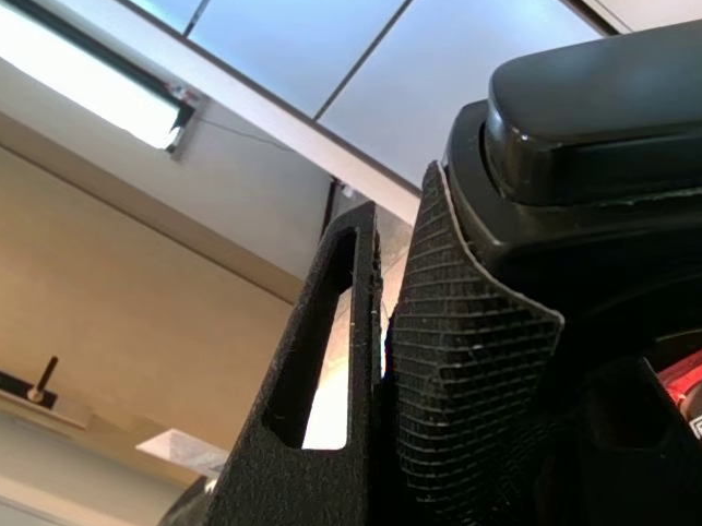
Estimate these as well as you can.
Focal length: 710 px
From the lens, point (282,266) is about 372 centimetres away.
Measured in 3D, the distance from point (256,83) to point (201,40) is 17 centimetres.
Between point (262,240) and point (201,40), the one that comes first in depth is point (201,40).
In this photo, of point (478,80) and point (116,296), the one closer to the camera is point (478,80).
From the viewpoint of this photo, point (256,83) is 180 centimetres away.
